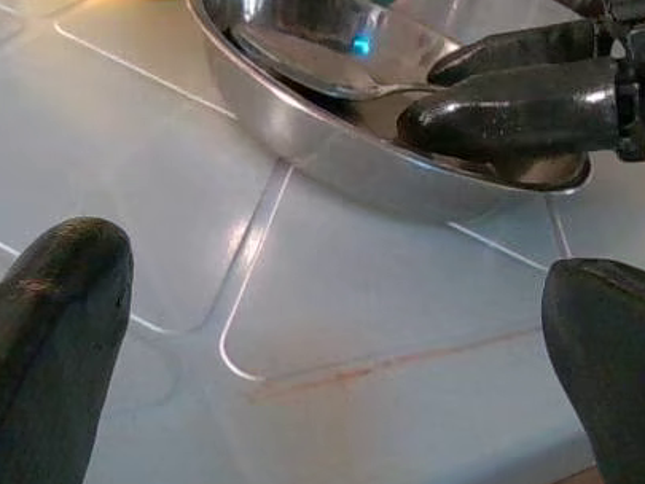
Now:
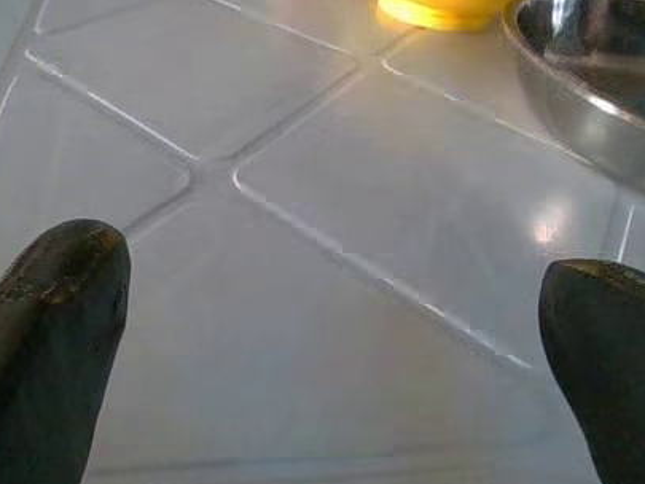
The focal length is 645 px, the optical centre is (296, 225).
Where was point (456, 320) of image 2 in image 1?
hidden
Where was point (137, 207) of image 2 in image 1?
out of view
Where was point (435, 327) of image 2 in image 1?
hidden
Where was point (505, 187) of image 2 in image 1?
[168, 155]
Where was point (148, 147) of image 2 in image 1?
out of view
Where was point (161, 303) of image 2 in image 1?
out of view
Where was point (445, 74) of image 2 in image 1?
[122, 39]
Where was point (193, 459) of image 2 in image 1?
out of view
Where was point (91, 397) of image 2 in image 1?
on the gripper
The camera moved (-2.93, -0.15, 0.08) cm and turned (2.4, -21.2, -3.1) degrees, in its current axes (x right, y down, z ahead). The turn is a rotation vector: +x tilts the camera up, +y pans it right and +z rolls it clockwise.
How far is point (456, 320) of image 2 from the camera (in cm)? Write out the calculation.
Match in image 1: hidden, so can't triangulate
Estimated depth ~ 15.3 cm
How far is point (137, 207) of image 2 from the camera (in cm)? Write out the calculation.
Match in image 1: out of view, so can't triangulate
Estimated depth ~ 17.0 cm
